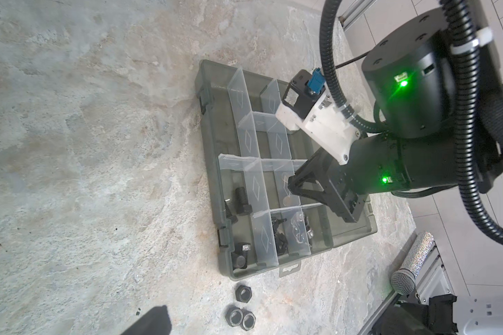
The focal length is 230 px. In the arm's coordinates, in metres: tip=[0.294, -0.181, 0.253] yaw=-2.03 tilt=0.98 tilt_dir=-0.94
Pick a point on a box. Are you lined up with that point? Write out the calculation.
Box: pixel (213, 166)
Going straight down, the gripper lands at: (160, 292)
Error right in the image ≈ 0.037 m
Error up in the image ≈ 0.153 m
Image right, in the arm's axes = (cos(yaw), sin(yaw)) = (cos(-2.03), sin(-2.03)) = (-0.443, -0.896)
Image up, in the arm's axes = (-sin(yaw), cos(yaw)) = (0.896, -0.443)
Move = error right × image right + error up × image up = 0.037 × (-0.443, -0.896) + 0.153 × (0.896, -0.443) = (0.121, -0.101) m
New position = tip + move = (0.294, -0.181) + (0.121, -0.101) = (0.415, -0.282) m
Distance to move = √(0.121² + (-0.101)²) = 0.158 m
Lined up (within 0.02 m)? 0.158 ≥ 0.02, so no
